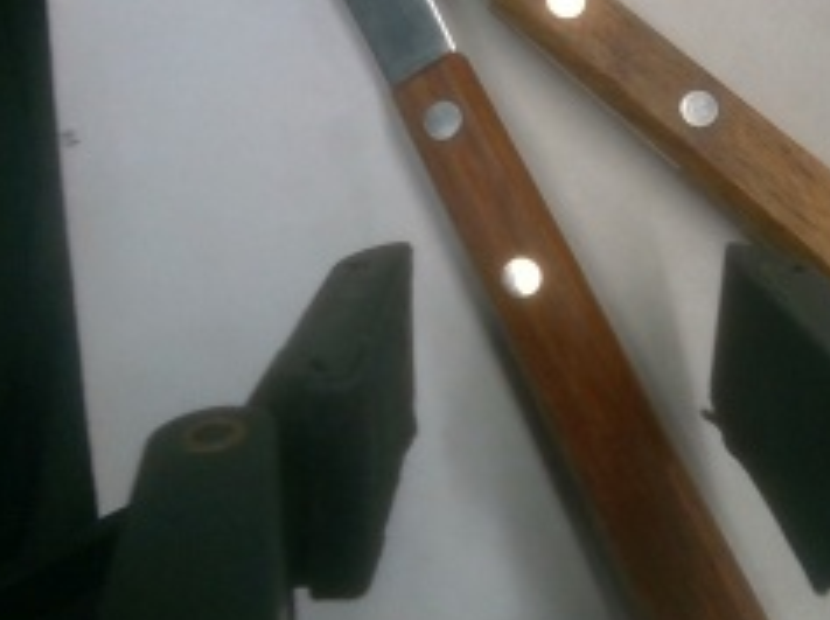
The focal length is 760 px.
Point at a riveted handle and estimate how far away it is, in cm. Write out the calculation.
Location: (737, 155)
Endpoints: (729, 207), (787, 137)
Size in pixels = sqrt((787 - 729)**2 + (207 - 137)**2) = 91 px
Actual size ~ 1.4 cm
Distance from the camera = focal length * actual size / size in pixels = 760 * 1.4 / 91 = 11.7 cm
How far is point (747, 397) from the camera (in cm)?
8.8
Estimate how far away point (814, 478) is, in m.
0.075
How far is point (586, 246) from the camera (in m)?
0.126
